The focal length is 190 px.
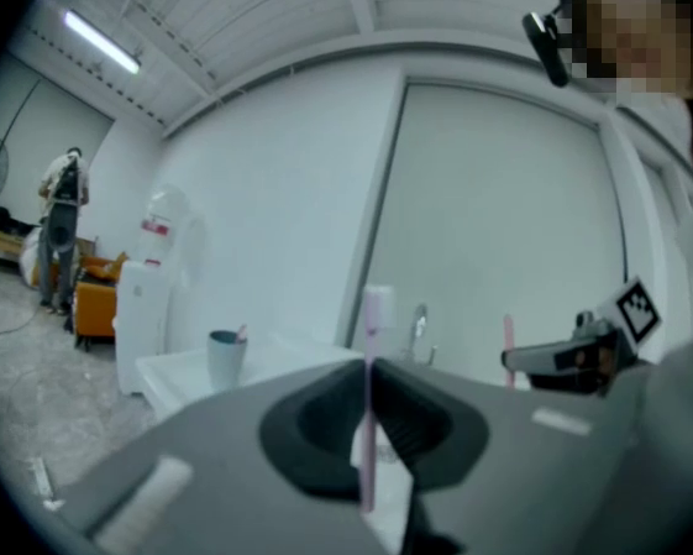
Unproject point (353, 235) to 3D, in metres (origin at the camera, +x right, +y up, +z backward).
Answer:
(0.026, 0.157, -0.678)

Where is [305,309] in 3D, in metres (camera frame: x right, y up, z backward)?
(-0.156, -0.123, -0.705)

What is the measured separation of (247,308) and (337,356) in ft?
1.60

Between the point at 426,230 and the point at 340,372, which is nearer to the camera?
the point at 340,372

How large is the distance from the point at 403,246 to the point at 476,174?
20.73 inches

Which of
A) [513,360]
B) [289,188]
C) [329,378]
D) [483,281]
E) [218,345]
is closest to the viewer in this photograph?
[329,378]

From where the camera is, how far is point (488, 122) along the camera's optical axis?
2.251ft

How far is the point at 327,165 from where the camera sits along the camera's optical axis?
30.26 inches

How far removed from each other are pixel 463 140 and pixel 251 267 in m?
1.27

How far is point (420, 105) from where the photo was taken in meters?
0.83

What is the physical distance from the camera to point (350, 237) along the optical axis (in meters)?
0.68

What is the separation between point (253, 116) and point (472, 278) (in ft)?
6.05

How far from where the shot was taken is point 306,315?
700mm

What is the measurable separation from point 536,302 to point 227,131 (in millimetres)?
2383

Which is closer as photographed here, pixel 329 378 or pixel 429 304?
pixel 329 378

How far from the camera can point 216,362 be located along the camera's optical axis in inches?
12.25

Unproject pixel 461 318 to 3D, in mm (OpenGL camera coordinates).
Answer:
(457, -170, -657)

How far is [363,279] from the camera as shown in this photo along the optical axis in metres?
0.80

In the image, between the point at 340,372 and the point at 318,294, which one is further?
the point at 318,294

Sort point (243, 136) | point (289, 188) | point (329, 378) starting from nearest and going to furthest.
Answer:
point (329, 378)
point (289, 188)
point (243, 136)

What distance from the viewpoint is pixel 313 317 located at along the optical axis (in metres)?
0.69

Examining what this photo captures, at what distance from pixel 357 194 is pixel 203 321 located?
106.7 cm

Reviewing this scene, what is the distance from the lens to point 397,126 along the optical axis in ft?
2.80
